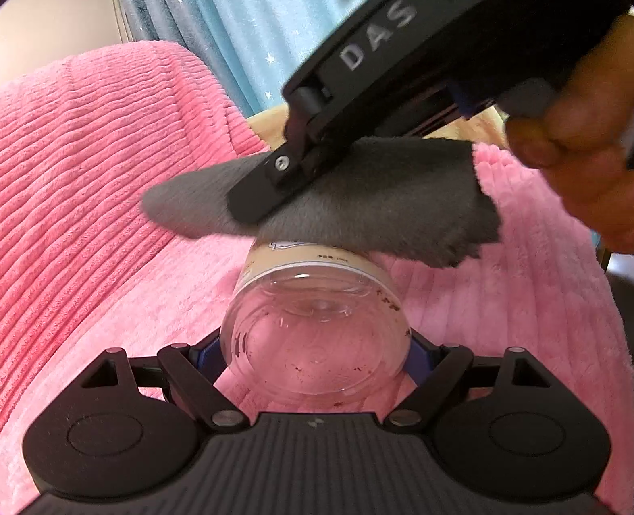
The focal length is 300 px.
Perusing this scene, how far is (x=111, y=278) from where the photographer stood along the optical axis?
1.109 ft

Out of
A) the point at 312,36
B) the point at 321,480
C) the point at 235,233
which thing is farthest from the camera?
the point at 312,36

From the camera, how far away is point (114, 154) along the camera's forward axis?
358 mm

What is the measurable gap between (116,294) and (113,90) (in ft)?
1.063

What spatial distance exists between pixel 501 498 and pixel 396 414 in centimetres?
3.3

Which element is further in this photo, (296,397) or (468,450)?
(296,397)

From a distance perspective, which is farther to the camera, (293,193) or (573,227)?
(573,227)

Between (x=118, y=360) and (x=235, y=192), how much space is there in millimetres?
91

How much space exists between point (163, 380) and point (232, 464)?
2.19 inches

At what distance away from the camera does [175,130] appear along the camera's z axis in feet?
1.562

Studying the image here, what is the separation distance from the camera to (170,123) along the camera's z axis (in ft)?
1.527

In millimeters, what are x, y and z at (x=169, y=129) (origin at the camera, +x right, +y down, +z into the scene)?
(-260, -228, 463)

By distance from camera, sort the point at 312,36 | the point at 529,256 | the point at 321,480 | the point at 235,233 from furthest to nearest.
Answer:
the point at 312,36
the point at 529,256
the point at 235,233
the point at 321,480

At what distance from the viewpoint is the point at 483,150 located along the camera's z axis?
37.6 centimetres

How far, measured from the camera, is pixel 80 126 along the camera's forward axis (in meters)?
0.303

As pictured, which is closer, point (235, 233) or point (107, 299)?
point (235, 233)

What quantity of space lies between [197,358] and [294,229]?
66mm

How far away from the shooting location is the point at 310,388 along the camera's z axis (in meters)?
0.118

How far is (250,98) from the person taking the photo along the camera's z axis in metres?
0.636

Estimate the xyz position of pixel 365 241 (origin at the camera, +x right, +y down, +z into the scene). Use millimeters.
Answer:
(20, -6, 123)

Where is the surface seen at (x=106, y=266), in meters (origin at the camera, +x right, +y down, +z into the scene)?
(-0.276, 0.009, 0.333)

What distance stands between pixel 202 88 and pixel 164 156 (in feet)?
0.632

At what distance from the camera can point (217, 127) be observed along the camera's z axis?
532 mm
